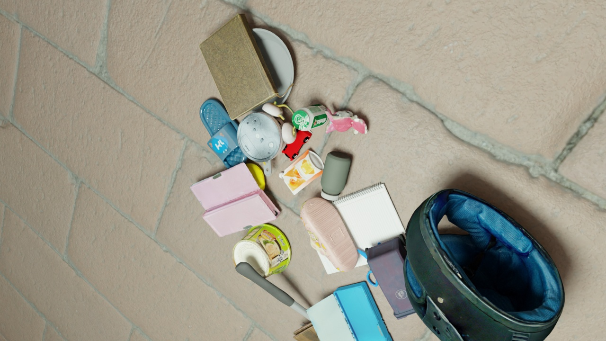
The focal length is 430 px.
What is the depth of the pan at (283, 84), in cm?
107.6
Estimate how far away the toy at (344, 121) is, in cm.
98.9
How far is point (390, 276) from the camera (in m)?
0.934
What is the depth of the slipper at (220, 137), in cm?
115.0
